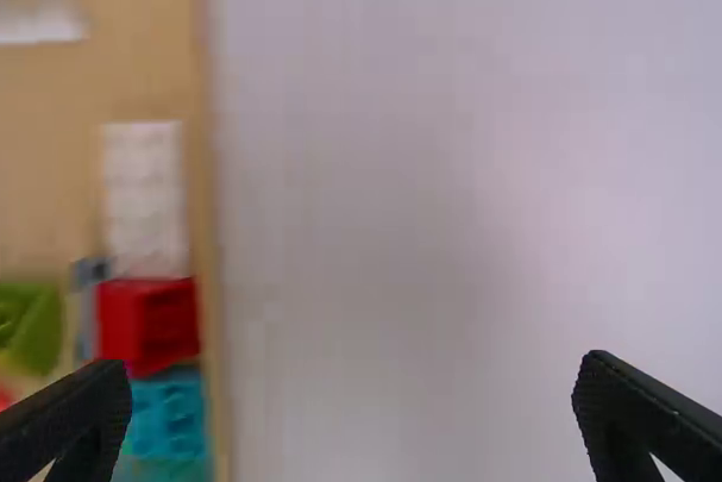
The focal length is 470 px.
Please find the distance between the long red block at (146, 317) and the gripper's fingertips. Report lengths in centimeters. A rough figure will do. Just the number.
11
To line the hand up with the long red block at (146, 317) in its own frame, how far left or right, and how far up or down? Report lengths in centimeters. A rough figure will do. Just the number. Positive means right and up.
-8, -4
